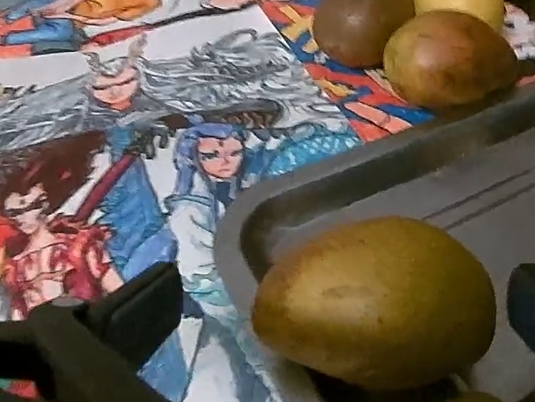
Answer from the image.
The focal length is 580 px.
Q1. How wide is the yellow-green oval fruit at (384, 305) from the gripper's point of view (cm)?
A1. About 6.8cm.

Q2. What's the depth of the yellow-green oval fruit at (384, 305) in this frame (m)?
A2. About 0.151m.

